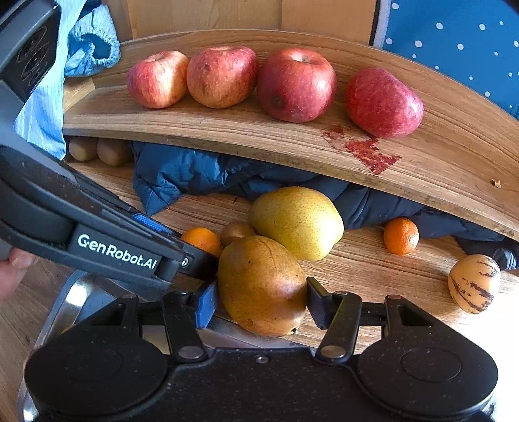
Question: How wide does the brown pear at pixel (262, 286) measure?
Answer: 4.8 centimeters

